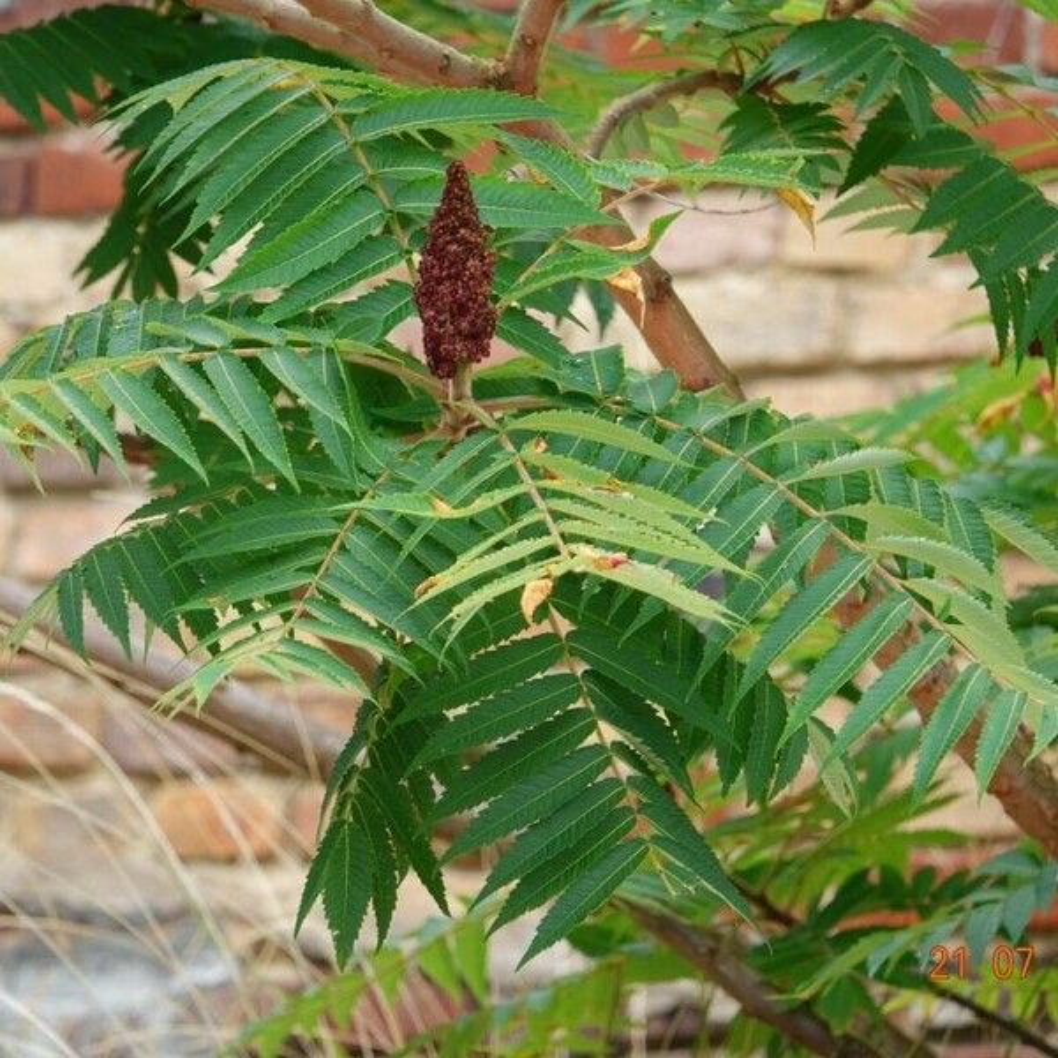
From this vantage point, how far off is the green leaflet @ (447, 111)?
It's 1.82 m away.
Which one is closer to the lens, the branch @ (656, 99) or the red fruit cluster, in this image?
The nearer one is the red fruit cluster.
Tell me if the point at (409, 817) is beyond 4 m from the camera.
No.
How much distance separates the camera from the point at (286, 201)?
About 1.87 m from the camera.
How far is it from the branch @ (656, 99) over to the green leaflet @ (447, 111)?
~0.38 m
